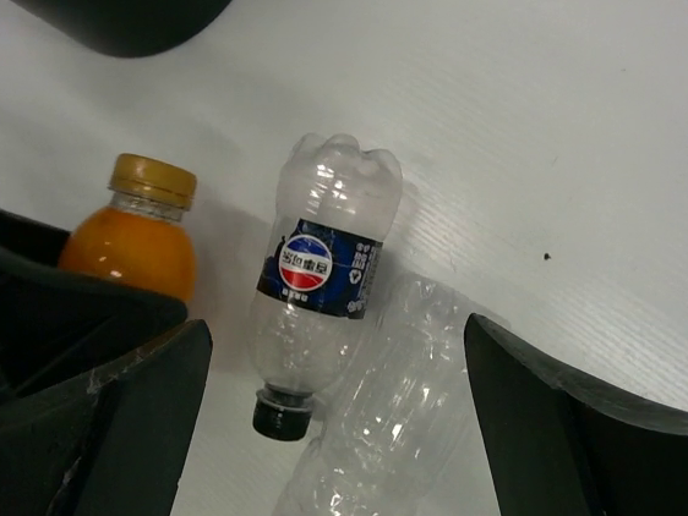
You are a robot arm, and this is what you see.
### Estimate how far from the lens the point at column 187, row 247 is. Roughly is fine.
From the lens, the point at column 187, row 247 is about 250 millimeters away.

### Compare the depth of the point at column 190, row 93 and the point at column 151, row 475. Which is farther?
Of the point at column 190, row 93 and the point at column 151, row 475, the more remote from the camera is the point at column 190, row 93.

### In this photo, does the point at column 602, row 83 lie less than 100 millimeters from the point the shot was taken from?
No.

